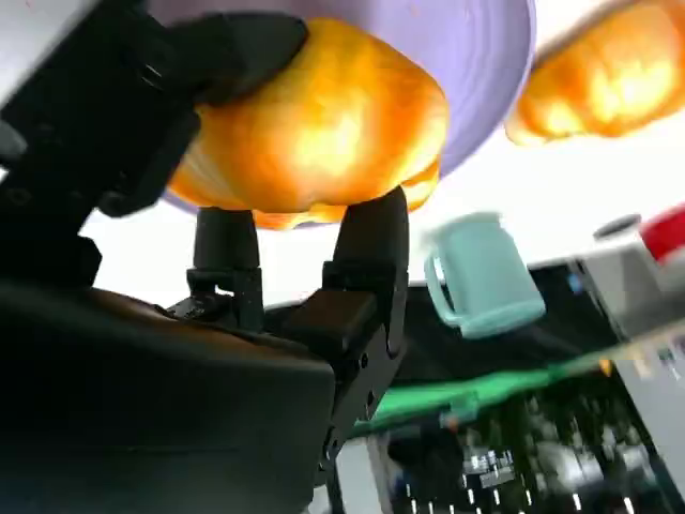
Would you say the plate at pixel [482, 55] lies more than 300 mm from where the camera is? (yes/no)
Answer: no
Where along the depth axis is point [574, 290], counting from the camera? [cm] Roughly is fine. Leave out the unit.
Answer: 92
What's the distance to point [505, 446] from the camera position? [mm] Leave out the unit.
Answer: 3424
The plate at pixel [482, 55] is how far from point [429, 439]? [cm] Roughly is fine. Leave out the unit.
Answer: 323
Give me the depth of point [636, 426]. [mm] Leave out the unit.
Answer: 3007
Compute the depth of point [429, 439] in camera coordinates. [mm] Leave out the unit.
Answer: 3047
